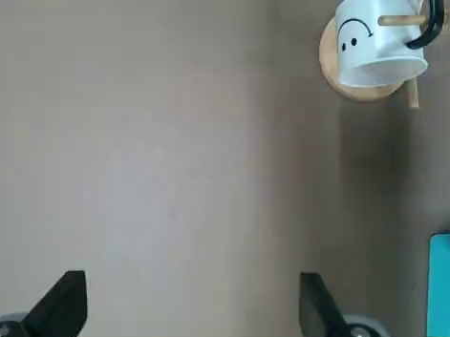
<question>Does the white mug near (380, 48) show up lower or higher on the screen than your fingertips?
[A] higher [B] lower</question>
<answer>A</answer>
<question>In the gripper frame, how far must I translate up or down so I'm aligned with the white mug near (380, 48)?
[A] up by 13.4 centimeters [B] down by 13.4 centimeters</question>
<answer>A</answer>
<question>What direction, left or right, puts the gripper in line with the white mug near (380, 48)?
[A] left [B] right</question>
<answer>B</answer>
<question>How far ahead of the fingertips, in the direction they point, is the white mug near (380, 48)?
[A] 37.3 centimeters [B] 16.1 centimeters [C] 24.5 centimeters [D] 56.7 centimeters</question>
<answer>C</answer>
